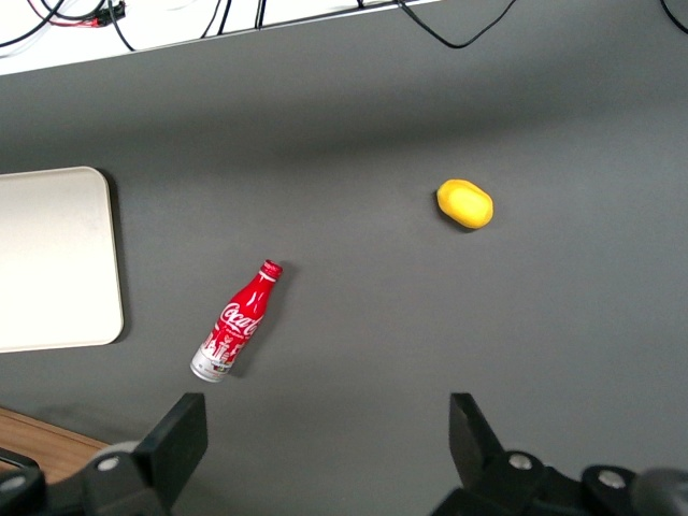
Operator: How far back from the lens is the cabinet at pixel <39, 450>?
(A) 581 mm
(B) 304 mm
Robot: A
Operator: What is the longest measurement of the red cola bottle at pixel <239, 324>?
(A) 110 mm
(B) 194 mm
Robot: B
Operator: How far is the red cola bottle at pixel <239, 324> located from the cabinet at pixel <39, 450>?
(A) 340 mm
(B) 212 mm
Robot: A
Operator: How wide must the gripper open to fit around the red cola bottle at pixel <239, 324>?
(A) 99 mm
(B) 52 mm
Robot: B
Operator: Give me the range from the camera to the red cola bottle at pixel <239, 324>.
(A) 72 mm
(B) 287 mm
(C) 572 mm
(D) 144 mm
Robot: C
